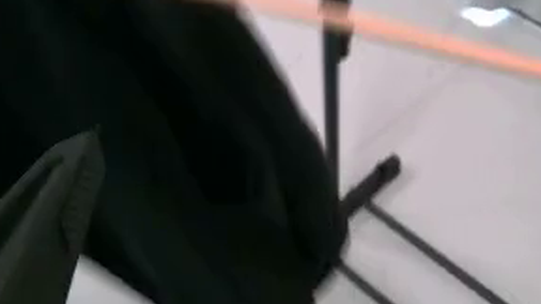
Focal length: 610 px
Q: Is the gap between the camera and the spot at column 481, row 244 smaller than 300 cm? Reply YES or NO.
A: YES.
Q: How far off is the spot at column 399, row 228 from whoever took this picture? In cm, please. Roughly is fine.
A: About 123 cm from the camera.
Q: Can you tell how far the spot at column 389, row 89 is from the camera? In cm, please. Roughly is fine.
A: Somewhere near 147 cm.
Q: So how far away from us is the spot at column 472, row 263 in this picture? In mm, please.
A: The depth is 1174 mm.
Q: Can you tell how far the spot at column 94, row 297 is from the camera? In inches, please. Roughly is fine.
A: That's 47 in.
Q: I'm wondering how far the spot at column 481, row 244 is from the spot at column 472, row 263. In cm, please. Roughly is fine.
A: It's about 5 cm.
